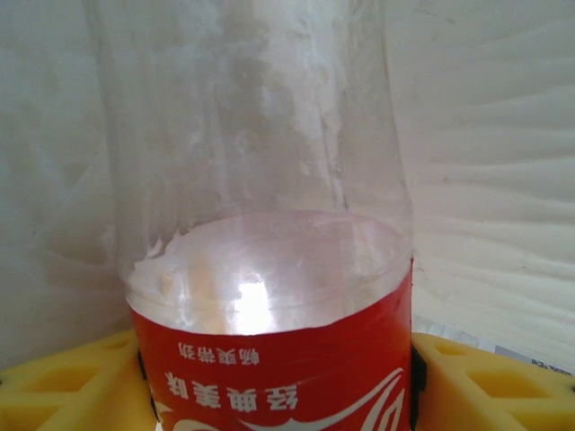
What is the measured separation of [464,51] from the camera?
11.8cm

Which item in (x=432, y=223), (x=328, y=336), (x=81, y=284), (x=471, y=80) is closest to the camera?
(x=328, y=336)

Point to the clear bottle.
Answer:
[270,180]

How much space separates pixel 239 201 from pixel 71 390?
0.213 feet

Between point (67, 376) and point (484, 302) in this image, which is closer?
point (67, 376)

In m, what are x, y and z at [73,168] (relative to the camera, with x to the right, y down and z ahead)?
(-0.047, -0.011, 0.079)

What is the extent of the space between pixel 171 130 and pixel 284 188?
0.05m

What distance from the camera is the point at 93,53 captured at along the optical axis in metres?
0.08

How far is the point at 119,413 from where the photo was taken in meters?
0.07

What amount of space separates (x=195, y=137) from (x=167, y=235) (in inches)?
1.11

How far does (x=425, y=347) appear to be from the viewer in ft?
0.26

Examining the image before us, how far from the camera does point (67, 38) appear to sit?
0.07m

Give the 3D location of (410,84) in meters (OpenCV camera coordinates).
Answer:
(0.048, -0.050, 0.130)

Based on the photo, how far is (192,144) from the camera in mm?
98

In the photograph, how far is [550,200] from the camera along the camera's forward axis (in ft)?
0.34

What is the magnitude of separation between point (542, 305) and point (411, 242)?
0.05 metres

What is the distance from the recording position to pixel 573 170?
0.10m

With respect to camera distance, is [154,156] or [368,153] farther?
[368,153]
